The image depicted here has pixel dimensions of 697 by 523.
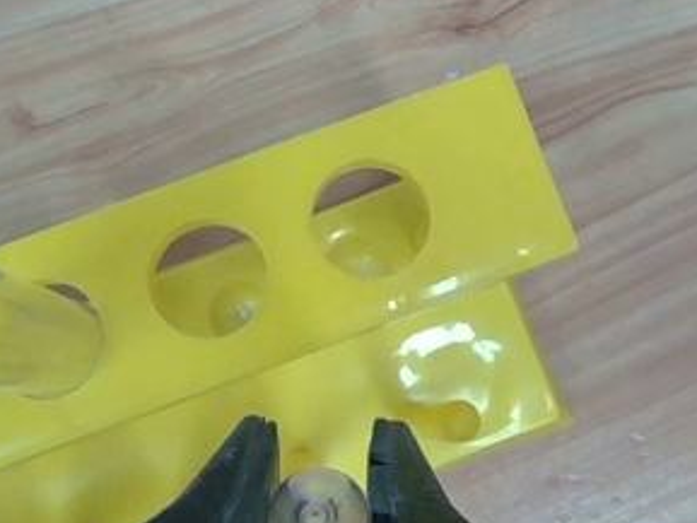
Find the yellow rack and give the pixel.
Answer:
(92,283)

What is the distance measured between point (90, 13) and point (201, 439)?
4.82 inches

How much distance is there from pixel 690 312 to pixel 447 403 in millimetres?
74

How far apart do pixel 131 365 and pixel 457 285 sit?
6.2 centimetres

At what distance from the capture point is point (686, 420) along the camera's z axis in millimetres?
278

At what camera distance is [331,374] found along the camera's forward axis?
266mm

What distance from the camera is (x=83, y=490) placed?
0.263 m

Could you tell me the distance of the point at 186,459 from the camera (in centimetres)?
26.3

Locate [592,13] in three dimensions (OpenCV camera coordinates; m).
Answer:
(0.069, -0.069, 0.294)

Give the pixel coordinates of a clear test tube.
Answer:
(321, 521)

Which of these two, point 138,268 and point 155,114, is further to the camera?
point 155,114

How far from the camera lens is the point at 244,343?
0.190m

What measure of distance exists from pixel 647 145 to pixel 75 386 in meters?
0.175

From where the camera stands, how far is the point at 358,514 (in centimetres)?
13.1

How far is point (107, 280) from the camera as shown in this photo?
194 millimetres

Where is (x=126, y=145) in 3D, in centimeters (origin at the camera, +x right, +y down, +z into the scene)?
(-6.0, -3.1, 28.7)

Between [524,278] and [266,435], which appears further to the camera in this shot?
[524,278]

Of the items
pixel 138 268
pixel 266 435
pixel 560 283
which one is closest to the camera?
pixel 266 435

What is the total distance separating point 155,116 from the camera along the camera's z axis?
28.8 centimetres
